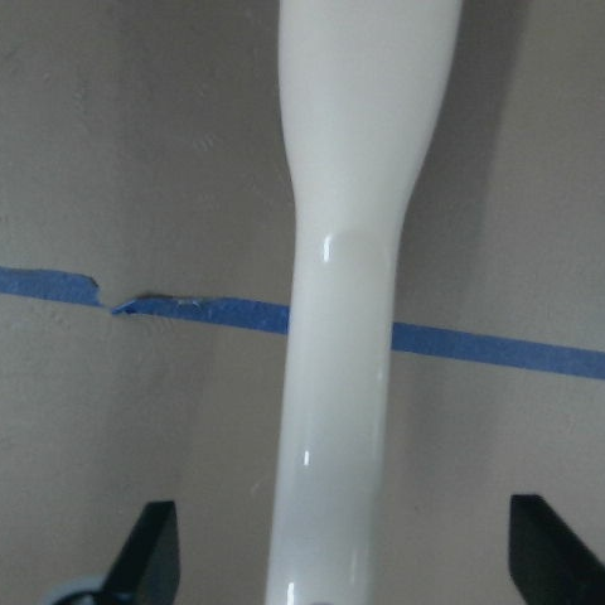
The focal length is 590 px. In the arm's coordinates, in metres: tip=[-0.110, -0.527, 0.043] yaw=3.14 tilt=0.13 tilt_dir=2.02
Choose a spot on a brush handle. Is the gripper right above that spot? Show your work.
Brush handle: pixel (364, 63)
Where the gripper would land: (339, 515)
Offset right in the picture ≈ 0.005 m
Offset up in the picture ≈ 0.113 m
Picture right, in the arm's axes = (cos(yaw), sin(yaw)) = (cos(3.14), sin(3.14)) = (-1.000, 0.002)
Picture up, in the arm's axes = (-sin(yaw), cos(yaw)) = (-0.002, -1.000)
Move = offset right × picture right + offset up × picture up = 0.005 × (-1.000, 0.002) + 0.113 × (-0.002, -1.000) = (-0.005, -0.113) m
Goal = tip + move = (-0.110, -0.527) + (-0.005, -0.113) = (-0.115, -0.640) m
Length of the move = √((-0.005)² + (-0.113)²) = 0.113 m
Lined up (within 0.02 m)? 0.113 ≥ 0.02, so no
